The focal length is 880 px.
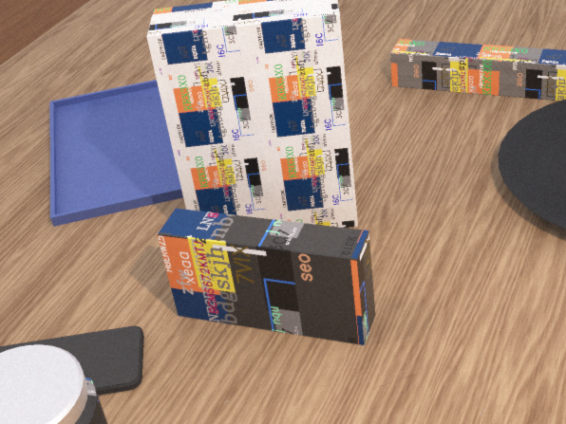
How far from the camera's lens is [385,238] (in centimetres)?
82.9

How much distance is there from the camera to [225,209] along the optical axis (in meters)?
0.83

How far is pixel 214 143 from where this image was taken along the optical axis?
790 millimetres

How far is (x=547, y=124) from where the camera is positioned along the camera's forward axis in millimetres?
926

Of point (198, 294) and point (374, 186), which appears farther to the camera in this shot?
point (374, 186)

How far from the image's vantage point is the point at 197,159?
80.0 cm

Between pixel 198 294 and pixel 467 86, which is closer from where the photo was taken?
pixel 198 294

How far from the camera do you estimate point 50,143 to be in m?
1.02

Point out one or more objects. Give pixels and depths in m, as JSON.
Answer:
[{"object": "box", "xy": [485, 69], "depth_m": 1.001}, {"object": "tray", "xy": [110, 154], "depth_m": 1.007}]

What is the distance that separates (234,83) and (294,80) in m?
0.05

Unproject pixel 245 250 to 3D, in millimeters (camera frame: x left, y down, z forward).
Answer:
(30, 31, 700)

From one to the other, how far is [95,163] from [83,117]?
116 mm

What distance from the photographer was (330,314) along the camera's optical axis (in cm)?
71.1

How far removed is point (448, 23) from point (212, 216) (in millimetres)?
592

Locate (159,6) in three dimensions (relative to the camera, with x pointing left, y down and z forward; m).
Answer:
(0.189, -0.315, 1.348)

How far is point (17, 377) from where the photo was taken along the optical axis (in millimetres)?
522

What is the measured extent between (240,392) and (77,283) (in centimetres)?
22.2
